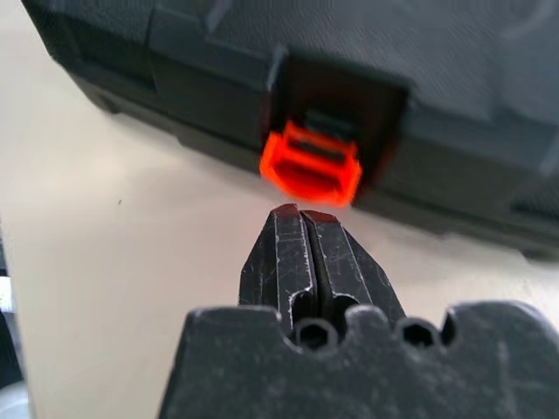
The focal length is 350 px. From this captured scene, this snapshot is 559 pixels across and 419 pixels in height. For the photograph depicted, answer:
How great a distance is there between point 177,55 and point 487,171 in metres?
0.094

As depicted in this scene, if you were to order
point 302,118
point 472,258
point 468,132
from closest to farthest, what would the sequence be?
point 468,132 → point 302,118 → point 472,258

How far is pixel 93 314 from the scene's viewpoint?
0.130 m

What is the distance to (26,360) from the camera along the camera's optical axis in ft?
0.404

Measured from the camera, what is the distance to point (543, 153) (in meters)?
0.093

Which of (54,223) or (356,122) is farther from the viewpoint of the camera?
(54,223)

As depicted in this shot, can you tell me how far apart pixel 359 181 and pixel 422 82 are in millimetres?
41

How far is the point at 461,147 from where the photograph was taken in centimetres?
9.3

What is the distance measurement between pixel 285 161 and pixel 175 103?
0.043 metres

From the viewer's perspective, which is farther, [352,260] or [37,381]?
[37,381]

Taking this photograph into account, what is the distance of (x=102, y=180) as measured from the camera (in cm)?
15.4

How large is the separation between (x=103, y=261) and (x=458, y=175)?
0.132 meters

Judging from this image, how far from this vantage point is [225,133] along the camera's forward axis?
0.124 meters

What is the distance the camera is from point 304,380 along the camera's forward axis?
42 mm

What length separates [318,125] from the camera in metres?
0.109

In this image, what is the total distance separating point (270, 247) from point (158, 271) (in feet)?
0.266

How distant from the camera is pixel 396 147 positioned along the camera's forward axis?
0.319ft

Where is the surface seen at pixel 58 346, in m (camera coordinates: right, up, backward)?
(-0.079, -0.052, -0.125)

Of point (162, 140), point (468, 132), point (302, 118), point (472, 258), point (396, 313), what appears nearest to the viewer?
point (396, 313)

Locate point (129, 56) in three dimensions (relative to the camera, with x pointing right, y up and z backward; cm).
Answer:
(-4.7, 4.8, -11.2)

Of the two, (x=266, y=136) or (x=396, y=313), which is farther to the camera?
(x=266, y=136)

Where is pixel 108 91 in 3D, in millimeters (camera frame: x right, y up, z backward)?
(-64, 43, -132)
